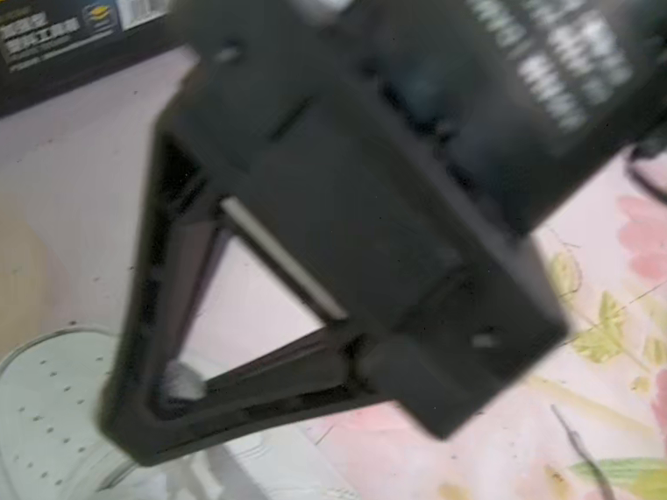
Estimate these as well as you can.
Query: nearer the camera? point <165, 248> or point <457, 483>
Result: Point <165, 248>.
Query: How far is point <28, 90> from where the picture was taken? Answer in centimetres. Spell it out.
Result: Thirty-eight centimetres.
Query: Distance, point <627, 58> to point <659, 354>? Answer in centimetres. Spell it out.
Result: Thirty-one centimetres.
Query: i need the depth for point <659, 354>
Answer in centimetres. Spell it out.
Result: Thirty-four centimetres.
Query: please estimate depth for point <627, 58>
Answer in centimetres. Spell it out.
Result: Nine centimetres.
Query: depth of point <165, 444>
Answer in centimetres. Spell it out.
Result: Fifteen centimetres.
